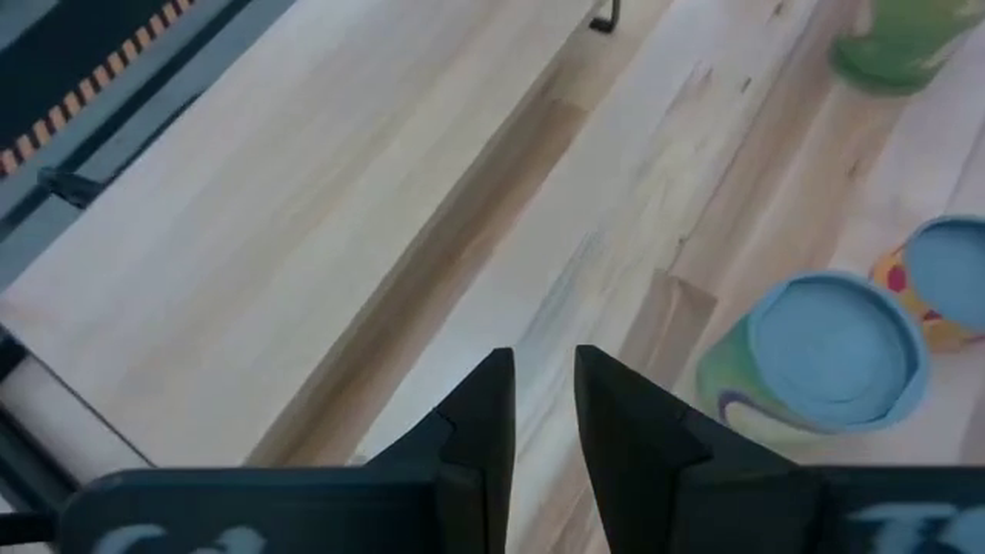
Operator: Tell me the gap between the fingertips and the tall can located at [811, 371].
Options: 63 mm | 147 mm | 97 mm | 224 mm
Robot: 147 mm
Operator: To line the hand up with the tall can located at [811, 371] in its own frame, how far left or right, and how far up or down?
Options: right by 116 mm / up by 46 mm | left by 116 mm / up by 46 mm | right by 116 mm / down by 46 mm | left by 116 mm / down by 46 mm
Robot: right by 116 mm / down by 46 mm
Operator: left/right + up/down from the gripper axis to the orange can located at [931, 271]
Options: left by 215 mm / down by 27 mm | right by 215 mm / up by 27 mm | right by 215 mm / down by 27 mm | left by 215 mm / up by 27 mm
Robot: right by 215 mm / down by 27 mm
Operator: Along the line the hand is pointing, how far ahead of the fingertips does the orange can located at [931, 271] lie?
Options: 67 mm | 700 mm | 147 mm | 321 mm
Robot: 147 mm
